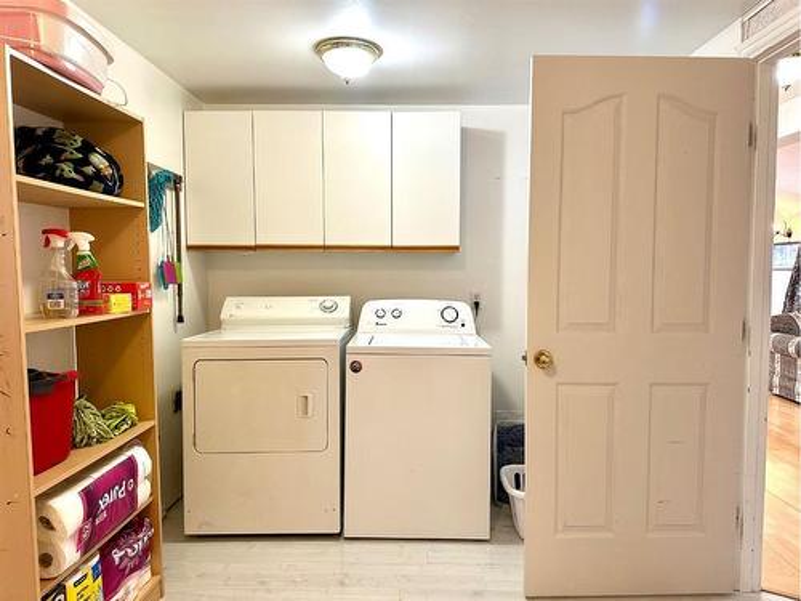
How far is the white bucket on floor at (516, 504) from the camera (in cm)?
237.9
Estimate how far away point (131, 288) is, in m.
1.732
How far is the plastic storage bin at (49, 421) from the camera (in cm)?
137.4
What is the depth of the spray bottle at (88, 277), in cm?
162.3
